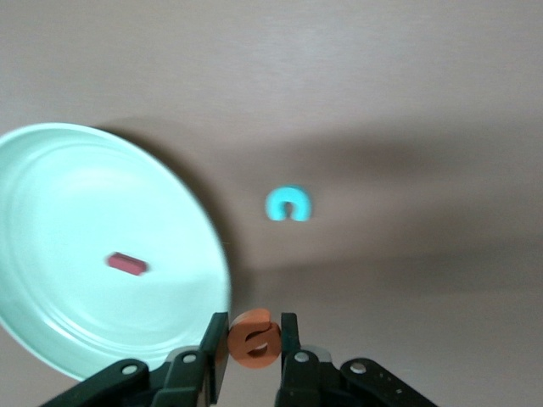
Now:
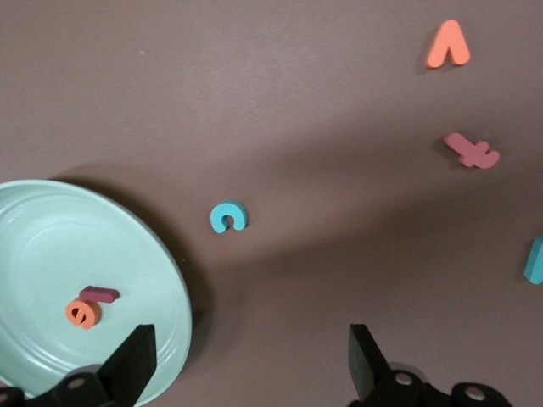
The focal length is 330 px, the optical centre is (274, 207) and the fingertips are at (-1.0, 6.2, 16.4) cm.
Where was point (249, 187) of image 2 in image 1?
[322, 175]
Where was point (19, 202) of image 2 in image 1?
[60, 147]
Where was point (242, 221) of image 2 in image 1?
[304, 212]
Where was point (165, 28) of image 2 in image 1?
out of view
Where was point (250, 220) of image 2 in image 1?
[314, 212]
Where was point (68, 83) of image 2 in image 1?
[132, 18]
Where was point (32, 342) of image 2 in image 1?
[49, 301]
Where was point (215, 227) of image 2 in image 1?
[271, 213]
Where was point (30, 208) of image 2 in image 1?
[68, 156]
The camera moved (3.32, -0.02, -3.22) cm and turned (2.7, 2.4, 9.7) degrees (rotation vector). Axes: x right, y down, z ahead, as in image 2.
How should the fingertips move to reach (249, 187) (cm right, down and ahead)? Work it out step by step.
Match in image 1: (322, 175)
Lens distortion: small
Corrected for the turn = (322, 175) rotated by (-2.7, -2.4, -9.7) degrees = (303, 184)
Disparity in x = 303 - 249 = 54 px
Pixels from centre = 303 - 274 = 29 px
Depth = (focal length * move right - pixels from centre * move ahead) / disparity = (330 * 3.32 - 29 * (-3.22)) / 54 = (1095.6 - (-93.38)) / 54 = 1188.98 / 54 = 22.0 cm
Right of the camera = (x - centre x) * depth / focal length = (249 - 274) * 22.0 / 330 = -1.7 cm
Down from the camera = (y - centre y) * depth / focal length = (187 - 207) * 22.0 / 330 = -1.3 cm
Offset = (right, down, depth) - fingertips = (-1.7, -1.3, 22.0) - (-1.0, 6.2, 16.4) = (-0.7, -7.5, 5.6) cm
Between the fingers? no
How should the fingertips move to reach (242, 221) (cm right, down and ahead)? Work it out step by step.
Match in image 1: (304, 212)
Lens distortion: small
Corrected for the turn = (304, 212) rotated by (-2.7, -2.4, -9.7) degrees = (292, 224)
Disparity in x = 292 - 242 = 50 px
Pixels from centre = 292 - 274 = 18 px
Depth = (focal length * move right - pixels from centre * move ahead) / disparity = (330 * 3.32 - 18 * (-3.22)) / 50 = (1095.6 - (-57.96)) / 50 = 1153.56 / 50 = 23.1 cm
Right of the camera = (x - centre x) * depth / focal length = (242 - 274) * 23.1 / 330 = -2.2 cm
Down from the camera = (y - centre y) * depth / focal length = (221 - 207) * 23.1 / 330 = 1.0 cm
Offset = (right, down, depth) - fingertips = (-2.2, 1.0, 23.1) - (-1.0, 6.2, 16.4) = (-1.2, -5.2, 6.7) cm
Between the fingers? no
